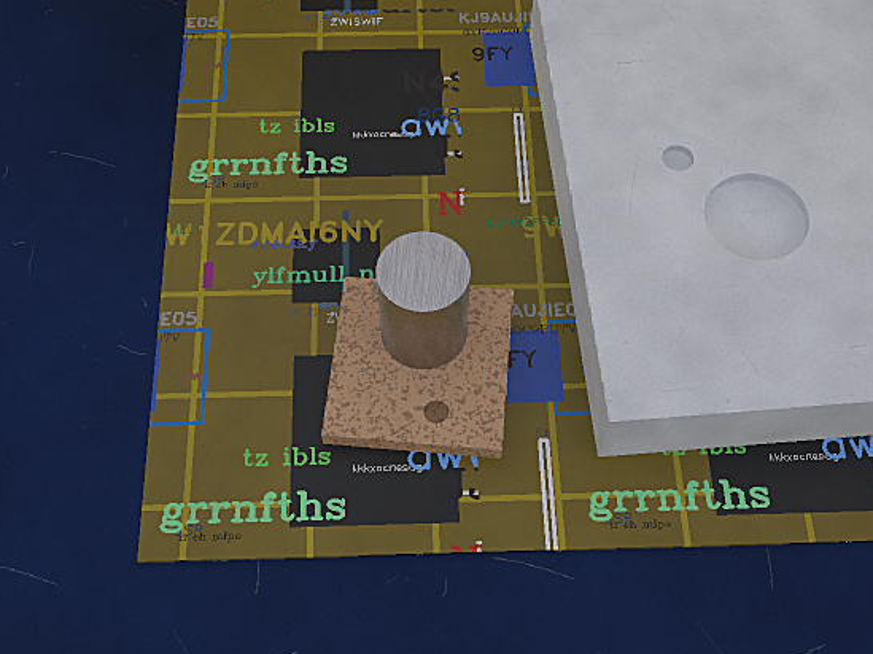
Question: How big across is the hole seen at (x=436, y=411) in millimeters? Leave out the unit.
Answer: 10

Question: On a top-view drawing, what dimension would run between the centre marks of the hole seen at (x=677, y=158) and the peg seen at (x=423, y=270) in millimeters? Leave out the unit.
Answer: 125

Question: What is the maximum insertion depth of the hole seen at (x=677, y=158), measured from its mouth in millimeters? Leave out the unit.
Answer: 4

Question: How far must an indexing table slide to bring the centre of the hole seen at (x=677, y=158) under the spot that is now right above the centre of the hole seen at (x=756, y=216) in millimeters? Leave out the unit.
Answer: 41

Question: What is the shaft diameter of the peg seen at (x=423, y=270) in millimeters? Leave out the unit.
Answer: 35

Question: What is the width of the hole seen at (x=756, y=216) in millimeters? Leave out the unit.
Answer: 42

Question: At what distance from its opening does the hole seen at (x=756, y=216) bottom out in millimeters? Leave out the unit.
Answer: 5

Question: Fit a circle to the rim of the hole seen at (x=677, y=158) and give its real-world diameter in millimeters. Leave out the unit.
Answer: 13

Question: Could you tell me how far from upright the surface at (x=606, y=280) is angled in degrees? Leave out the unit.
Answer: 90

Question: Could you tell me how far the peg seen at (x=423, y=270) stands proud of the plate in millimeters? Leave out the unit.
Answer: 45

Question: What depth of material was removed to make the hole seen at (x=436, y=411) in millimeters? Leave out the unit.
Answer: 5

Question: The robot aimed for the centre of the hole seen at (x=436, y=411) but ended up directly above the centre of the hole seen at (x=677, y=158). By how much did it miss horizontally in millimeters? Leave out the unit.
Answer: 144

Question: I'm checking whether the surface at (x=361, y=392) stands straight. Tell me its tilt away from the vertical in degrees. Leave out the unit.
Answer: 90

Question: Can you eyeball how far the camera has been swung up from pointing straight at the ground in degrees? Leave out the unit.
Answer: 30

